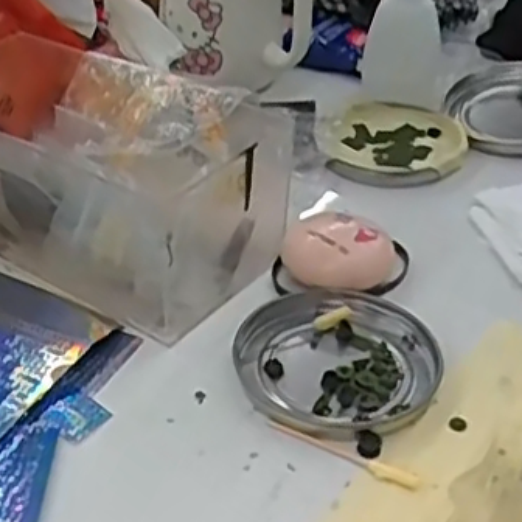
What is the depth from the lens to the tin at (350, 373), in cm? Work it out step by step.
Opposite edges: (233, 364), (444, 364)
Physical span across the view ≈ 8.4 cm
Apparent span = 444 - 233 = 211 px
Focal length ≈ 900 px
Distance = focal length · physical span / apparent span = 900 · 8.4 / 211 = 35.8 cm
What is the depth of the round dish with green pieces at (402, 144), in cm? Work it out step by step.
Opposite edges: (317, 138), (467, 152)
Physical span across the view ≈ 8.3 cm
Apparent span = √((467 - 317)² + (152 - 138)²) = 151 px
Distance = focal length · physical span / apparent span = 900 · 8.3 / 151 = 49.5 cm
